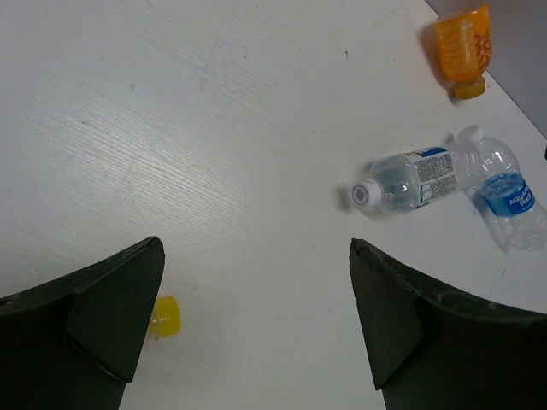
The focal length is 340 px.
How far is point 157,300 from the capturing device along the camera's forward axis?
27.6cm

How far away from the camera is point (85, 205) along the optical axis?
0.274 meters

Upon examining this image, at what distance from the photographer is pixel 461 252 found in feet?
1.639

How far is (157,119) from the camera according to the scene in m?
0.303

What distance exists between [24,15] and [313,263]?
0.341m

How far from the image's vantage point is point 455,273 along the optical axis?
490 millimetres

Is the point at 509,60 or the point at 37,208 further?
the point at 509,60

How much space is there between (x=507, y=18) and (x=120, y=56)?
0.509 metres

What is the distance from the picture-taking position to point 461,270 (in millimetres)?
497

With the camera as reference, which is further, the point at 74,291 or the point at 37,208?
the point at 37,208

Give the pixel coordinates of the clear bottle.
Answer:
(410,179)

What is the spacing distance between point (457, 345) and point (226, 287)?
27.8 centimetres

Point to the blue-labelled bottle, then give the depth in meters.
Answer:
(506, 195), 0.477 meters

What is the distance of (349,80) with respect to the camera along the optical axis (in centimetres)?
41.0

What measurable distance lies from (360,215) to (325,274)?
0.283 ft

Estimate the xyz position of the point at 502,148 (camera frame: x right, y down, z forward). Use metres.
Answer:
(0.323, -0.082, 0.456)

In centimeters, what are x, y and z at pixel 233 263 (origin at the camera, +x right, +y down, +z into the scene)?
(-3.3, 5.4, 33.1)

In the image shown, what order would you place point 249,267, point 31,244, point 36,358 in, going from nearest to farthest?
point 36,358, point 31,244, point 249,267

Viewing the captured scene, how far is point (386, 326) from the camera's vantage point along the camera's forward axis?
0.102 metres
